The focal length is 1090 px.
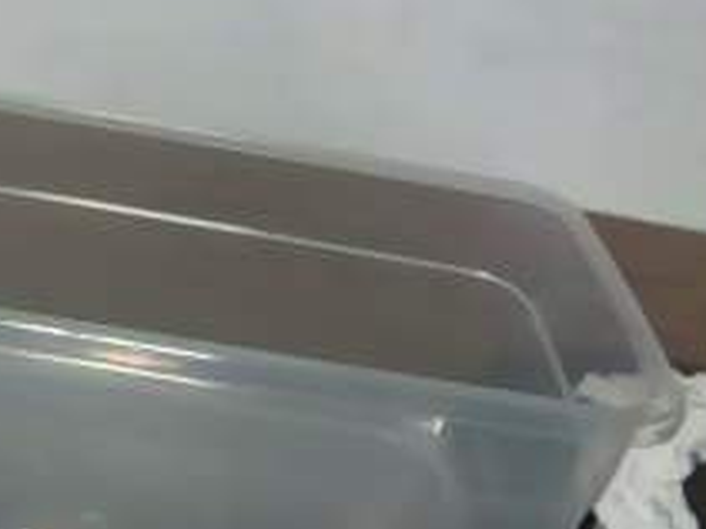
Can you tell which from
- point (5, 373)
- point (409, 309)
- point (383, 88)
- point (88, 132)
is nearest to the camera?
point (5, 373)

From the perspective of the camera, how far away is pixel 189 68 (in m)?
0.587

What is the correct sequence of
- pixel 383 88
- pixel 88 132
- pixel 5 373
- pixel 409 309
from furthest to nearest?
pixel 383 88
pixel 409 309
pixel 88 132
pixel 5 373

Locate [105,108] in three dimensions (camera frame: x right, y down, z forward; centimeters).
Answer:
(-13.8, -8.6, 59.3)

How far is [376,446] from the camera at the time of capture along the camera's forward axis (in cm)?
27.1

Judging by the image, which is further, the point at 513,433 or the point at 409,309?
the point at 409,309

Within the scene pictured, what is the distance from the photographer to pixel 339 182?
0.365m

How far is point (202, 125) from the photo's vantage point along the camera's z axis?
0.604m

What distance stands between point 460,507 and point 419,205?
4.62 inches

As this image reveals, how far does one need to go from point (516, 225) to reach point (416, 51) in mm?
252

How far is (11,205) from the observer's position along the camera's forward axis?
364 mm

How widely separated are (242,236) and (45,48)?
0.260m

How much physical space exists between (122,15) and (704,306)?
0.330m

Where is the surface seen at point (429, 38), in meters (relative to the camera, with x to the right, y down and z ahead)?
(0.038, -0.119, 0.592)

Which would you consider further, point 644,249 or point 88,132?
point 644,249

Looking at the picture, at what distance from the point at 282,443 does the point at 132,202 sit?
132 millimetres

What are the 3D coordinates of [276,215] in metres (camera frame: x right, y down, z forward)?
(-0.027, -0.016, 0.372)

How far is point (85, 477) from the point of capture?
0.271 meters

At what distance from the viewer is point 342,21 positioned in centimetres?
58.4

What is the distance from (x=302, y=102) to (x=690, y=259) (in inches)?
8.78

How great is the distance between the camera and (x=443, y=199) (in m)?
0.368

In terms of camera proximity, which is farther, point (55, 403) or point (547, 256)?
point (547, 256)

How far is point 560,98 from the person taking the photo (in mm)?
615
